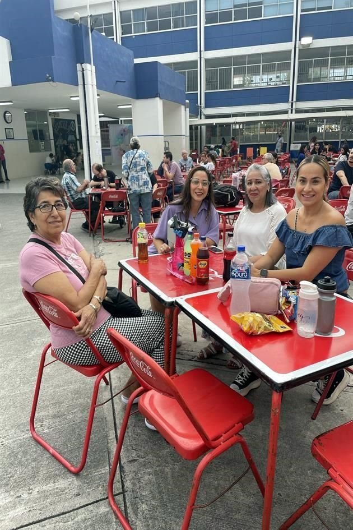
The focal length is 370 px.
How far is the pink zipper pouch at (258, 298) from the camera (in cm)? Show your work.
Endpoints: (218, 292), (279, 299)
Real span ~ 27.2 cm
Span in the image = sqrt((279 - 218)**2 + (299 - 292)**2) = 61 px
Distance from the camera = focal length * real span / span in the image = 370 * 27.2 / 61 = 165.0 cm
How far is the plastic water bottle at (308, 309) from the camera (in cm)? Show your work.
Endpoints: (309, 281), (305, 337)
Real span ~ 22.5 cm
Span in the image = sqrt((309 - 305)**2 + (337 - 281)**2) = 56 px
Distance from the camera = focal length * real span / span in the image = 370 * 22.5 / 56 = 148.7 cm
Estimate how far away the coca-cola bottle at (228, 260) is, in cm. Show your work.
Endpoints: (229, 232), (227, 281)
Real span ~ 27.2 cm
Span in the image = sqrt((229 - 227)**2 + (281 - 232)**2) = 49 px
Distance from the camera = focal length * real span / span in the image = 370 * 27.2 / 49 = 205.4 cm
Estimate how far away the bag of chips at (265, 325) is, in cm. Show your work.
Endpoints: (230, 317), (291, 330)
Real span ~ 25.8 cm
Span in the image = sqrt((291 - 230)**2 + (330 - 317)**2) = 62 px
Distance from the camera = focal length * real span / span in the image = 370 * 25.8 / 62 = 154.0 cm
